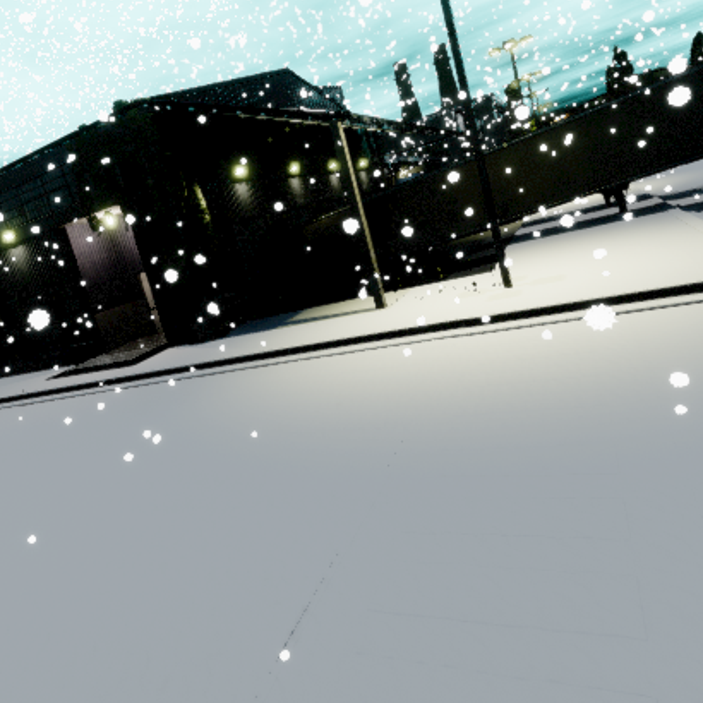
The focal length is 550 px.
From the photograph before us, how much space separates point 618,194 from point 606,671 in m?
19.7

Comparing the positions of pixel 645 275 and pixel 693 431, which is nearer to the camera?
pixel 693 431

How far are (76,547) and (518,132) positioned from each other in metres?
84.8

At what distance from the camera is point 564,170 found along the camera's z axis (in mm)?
20388

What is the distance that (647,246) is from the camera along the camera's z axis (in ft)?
48.8

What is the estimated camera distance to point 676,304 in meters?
10.4

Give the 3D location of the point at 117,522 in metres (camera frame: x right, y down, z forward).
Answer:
(-3.12, 2.24, 7.06)

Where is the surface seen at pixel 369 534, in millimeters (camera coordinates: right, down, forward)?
(128, 1774, 5631)

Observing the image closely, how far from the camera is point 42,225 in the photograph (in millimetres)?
18826

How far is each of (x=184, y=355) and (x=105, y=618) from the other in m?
11.7

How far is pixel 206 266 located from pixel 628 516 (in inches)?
603

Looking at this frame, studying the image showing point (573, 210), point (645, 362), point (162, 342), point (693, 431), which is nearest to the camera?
point (693, 431)

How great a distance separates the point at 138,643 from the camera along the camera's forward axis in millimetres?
4724

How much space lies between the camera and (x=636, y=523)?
5020 mm

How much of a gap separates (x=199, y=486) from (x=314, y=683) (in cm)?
403

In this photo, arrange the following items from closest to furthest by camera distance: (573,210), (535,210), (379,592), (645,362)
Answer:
(379,592) < (645,362) < (535,210) < (573,210)

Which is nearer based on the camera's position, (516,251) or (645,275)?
(645,275)

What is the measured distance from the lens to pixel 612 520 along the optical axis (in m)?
5.13

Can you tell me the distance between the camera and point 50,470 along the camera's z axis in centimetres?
967

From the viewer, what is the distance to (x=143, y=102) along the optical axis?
1571 cm

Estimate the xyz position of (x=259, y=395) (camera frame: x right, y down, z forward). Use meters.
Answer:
(-1.94, 0.87, 11.17)

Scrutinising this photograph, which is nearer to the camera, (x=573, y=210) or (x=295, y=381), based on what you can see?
(x=295, y=381)

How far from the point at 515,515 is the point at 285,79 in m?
25.4
